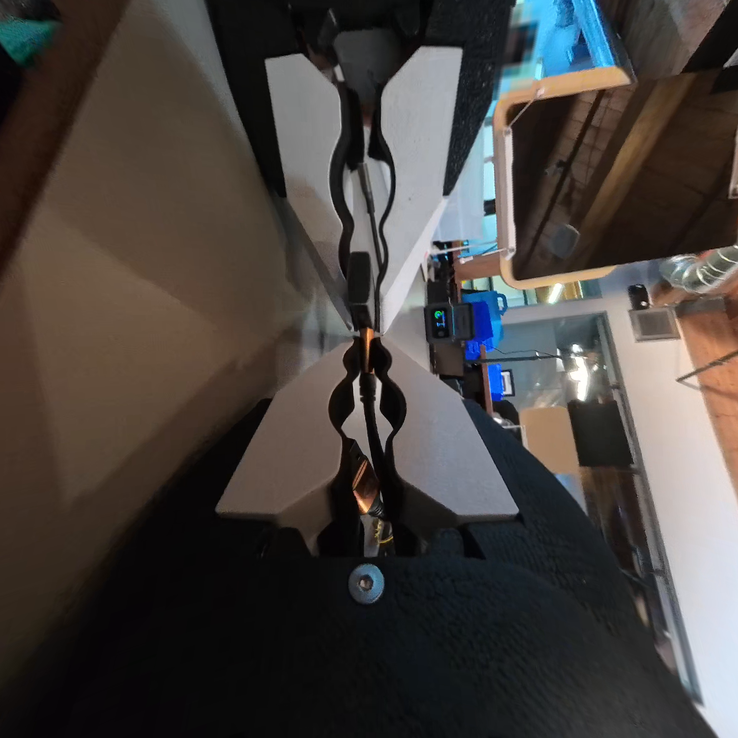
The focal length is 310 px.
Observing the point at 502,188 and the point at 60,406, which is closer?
the point at 60,406

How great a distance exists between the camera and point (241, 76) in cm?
10.4

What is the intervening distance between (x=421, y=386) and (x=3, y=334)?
0.093 m

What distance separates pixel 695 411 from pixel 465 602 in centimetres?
464.4

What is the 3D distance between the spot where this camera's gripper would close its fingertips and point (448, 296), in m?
0.700

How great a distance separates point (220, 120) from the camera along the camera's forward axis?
103mm

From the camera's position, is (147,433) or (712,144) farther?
(712,144)

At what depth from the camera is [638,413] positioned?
3.373 meters

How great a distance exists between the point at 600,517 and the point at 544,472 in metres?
4.323

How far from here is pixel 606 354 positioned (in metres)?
3.745

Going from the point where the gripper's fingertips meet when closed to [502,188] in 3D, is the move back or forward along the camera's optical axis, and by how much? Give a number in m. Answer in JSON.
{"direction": "forward", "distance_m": 0.396}

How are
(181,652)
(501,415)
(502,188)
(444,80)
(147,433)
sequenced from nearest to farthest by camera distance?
(181,652)
(147,433)
(444,80)
(502,188)
(501,415)

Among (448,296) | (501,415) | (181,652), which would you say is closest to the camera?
(181,652)

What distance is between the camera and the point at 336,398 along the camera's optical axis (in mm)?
99

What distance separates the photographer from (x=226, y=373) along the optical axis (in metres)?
0.097

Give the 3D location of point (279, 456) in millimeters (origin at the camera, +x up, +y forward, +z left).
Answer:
(-22, 77, 22)

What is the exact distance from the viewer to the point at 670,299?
134.28 inches

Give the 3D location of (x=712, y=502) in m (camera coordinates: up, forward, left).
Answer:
(-1.285, 2.969, -3.297)

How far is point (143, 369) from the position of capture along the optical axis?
72 millimetres

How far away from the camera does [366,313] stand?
0.409ft

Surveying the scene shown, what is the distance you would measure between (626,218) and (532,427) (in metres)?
1.324

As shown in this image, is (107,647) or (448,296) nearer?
(107,647)

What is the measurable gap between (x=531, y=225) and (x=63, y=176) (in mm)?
668

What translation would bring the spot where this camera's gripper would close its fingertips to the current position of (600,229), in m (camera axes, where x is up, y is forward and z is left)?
(0.248, 0.428, -0.434)

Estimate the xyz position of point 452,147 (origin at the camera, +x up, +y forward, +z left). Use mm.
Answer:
(76, 106, -29)

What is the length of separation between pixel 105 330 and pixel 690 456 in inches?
180.44

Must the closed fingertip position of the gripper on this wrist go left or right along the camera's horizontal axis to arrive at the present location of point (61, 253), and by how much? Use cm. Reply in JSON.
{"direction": "left", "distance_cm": 5.8}
